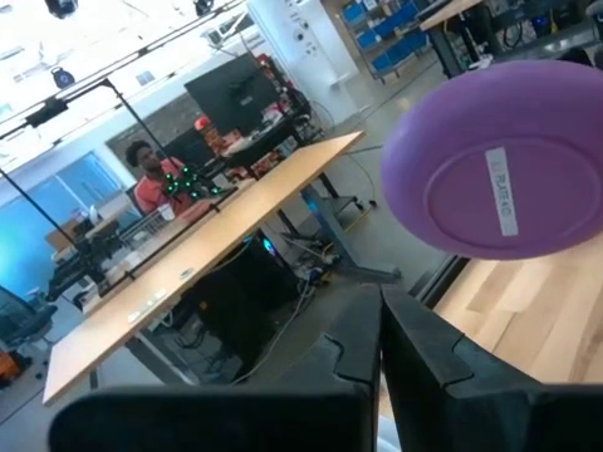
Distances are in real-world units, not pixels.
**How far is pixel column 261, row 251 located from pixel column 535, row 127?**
248 cm.

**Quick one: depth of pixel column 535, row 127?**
23 cm.

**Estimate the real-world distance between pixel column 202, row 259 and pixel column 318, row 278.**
104 cm.

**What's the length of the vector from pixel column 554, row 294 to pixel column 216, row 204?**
226 cm.

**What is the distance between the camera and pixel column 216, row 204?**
257 cm.

